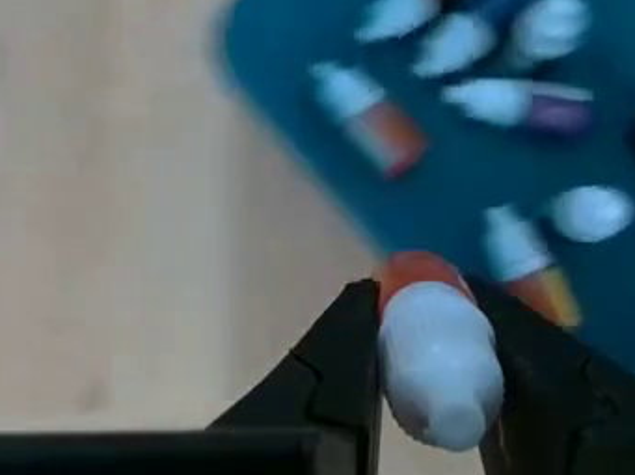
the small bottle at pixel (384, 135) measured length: 5.1 cm
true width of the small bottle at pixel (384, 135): 2.0 cm
